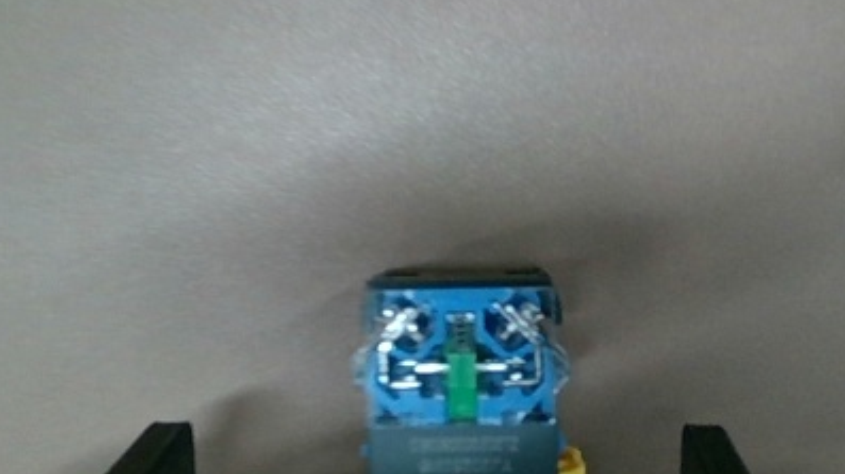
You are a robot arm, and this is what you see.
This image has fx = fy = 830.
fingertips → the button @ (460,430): 0.022 meters
